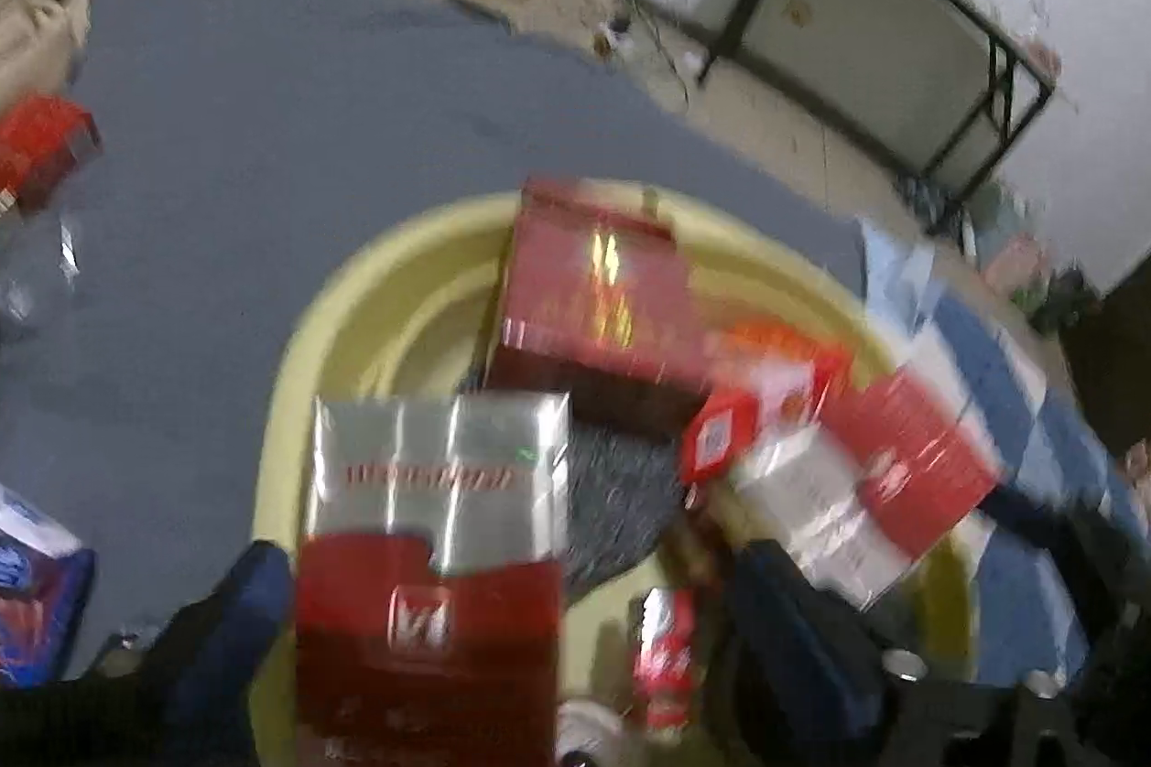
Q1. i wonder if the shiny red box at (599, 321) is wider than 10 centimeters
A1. no

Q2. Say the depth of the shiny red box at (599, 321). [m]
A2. Roughly 0.141 meters.

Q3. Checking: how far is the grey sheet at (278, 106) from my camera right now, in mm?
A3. Close to 238 millimeters.

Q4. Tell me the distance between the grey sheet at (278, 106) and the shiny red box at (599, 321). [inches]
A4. They're about 8.2 inches apart.

